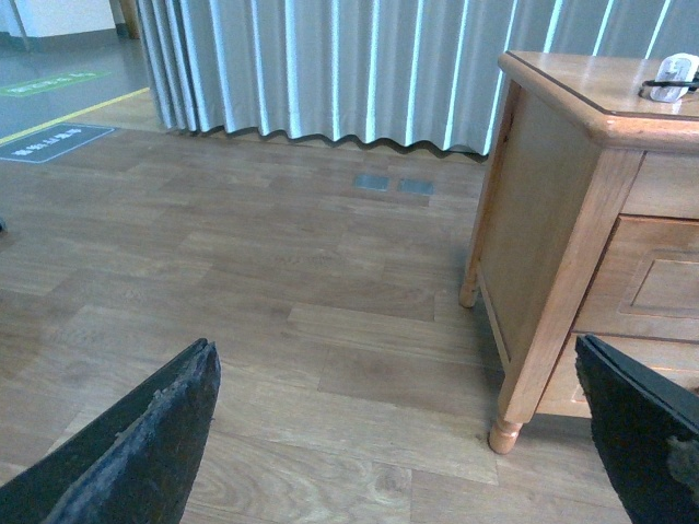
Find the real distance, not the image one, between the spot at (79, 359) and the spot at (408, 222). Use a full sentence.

A string stretched from the spot at (79, 359) to the spot at (408, 222) would measure 0.935 meters.

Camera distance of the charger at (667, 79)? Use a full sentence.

Measured from the camera, the charger at (667, 79) is 0.410 meters away.

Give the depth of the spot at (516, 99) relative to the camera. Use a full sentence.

The depth of the spot at (516, 99) is 0.708 meters.

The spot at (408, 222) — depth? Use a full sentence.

The camera is separated from the spot at (408, 222) by 1.361 meters.

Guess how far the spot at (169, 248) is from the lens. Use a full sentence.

The spot at (169, 248) has a depth from the camera of 1.179 meters.

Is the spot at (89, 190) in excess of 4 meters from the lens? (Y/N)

N.

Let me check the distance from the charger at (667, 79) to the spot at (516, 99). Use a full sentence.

Measured in 3D, the distance from the charger at (667, 79) to the spot at (516, 99) is 0.312 meters.

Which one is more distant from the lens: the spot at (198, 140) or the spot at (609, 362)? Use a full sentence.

Comparing the spot at (609, 362) and the spot at (198, 140), the more distant object is the spot at (198, 140).

